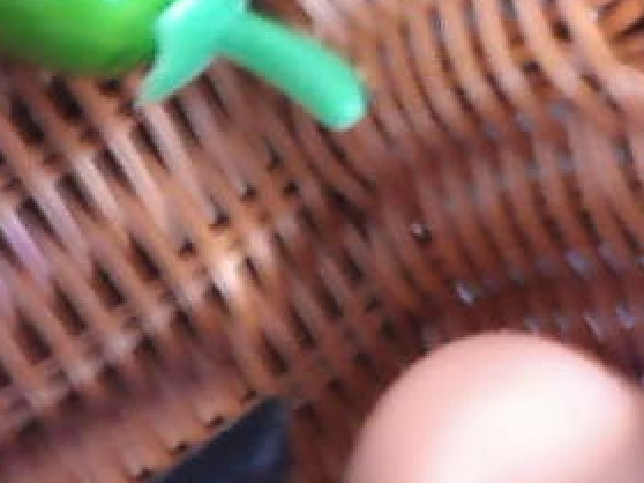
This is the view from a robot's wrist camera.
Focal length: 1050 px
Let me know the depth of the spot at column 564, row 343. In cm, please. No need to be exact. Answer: around 13 centimeters
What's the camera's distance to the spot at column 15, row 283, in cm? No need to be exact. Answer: around 14 centimeters
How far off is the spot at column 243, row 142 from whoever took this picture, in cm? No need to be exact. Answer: around 14 centimeters
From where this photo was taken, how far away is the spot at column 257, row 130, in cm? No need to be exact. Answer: around 14 centimeters
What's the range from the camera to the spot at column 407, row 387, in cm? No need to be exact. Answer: around 13 centimeters
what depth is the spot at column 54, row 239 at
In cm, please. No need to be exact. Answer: around 14 centimeters
